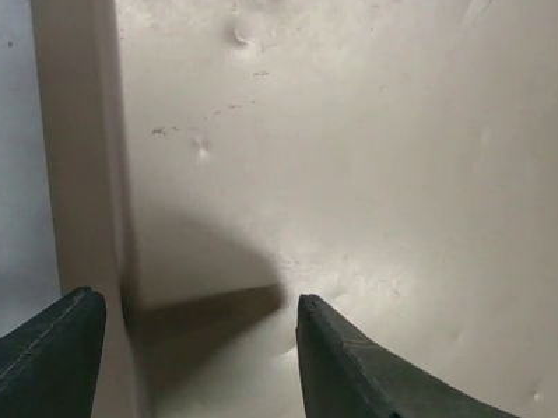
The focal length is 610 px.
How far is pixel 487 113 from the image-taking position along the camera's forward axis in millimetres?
170

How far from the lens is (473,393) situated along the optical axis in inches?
7.17

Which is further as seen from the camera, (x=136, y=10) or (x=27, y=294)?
(x=27, y=294)

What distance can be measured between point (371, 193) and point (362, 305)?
0.03 m

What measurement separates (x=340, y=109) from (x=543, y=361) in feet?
0.35

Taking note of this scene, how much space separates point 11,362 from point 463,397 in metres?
0.07

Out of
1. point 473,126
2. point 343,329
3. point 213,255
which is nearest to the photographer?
point 343,329

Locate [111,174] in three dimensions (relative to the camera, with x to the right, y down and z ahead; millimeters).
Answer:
(-37, -8, 130)

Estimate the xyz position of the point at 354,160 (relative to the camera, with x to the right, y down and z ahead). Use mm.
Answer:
(18, -12, 153)

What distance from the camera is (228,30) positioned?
0.13 meters

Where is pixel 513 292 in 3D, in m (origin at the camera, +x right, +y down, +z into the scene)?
(0.068, 0.025, 0.184)

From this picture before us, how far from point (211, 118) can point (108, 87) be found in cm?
2.3

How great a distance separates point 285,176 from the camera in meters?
0.14

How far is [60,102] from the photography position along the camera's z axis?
0.517 feet

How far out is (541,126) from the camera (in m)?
0.18

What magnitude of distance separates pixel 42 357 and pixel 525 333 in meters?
0.15

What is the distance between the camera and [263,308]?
0.15m

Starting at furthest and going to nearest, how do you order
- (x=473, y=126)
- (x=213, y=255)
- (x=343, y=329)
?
(x=473, y=126) → (x=213, y=255) → (x=343, y=329)

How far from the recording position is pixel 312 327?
119 mm

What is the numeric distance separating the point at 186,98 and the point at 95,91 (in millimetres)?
22

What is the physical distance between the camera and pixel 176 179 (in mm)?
132

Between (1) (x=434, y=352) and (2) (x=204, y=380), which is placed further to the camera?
(1) (x=434, y=352)
